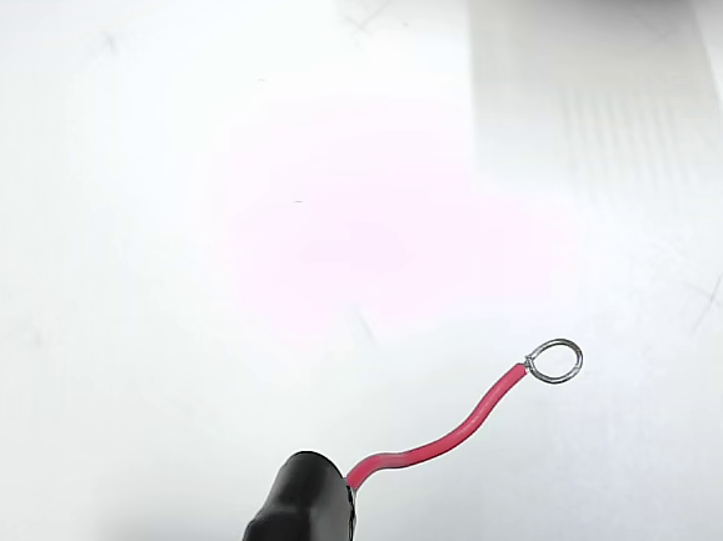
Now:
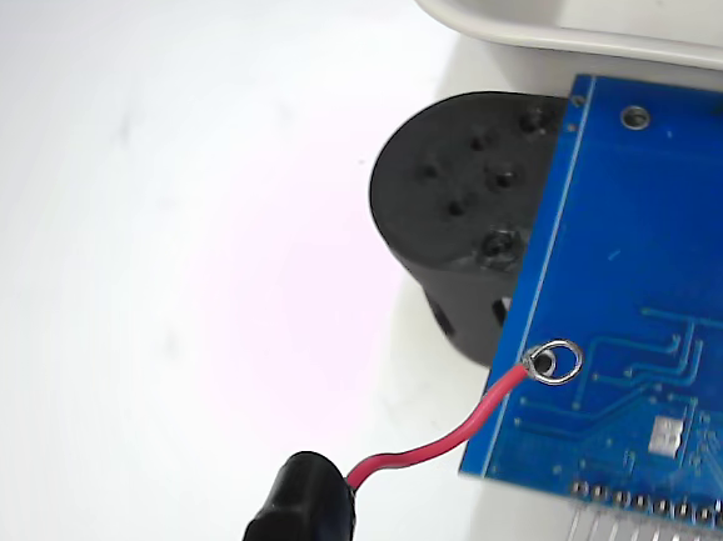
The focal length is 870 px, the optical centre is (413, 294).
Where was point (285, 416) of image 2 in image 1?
[241, 47]
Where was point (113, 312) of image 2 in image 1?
[37, 25]
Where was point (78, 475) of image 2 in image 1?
[16, 163]
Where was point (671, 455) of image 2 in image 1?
out of view
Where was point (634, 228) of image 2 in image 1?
out of view
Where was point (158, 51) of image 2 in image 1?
out of view
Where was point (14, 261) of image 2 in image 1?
out of view
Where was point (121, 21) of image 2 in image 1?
out of view
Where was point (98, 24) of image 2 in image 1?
out of view
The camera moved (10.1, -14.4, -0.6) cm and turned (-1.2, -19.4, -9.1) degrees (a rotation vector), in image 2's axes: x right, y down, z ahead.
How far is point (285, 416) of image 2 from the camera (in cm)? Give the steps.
Same point in image 1: (241, 47)
Lens distortion: too large to triangulate
Depth by eye ≈ 30.9 cm
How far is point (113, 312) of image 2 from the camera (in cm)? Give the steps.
Same point in image 1: (37, 25)
Lens distortion: too large to triangulate
Depth by eye ≈ 34.8 cm
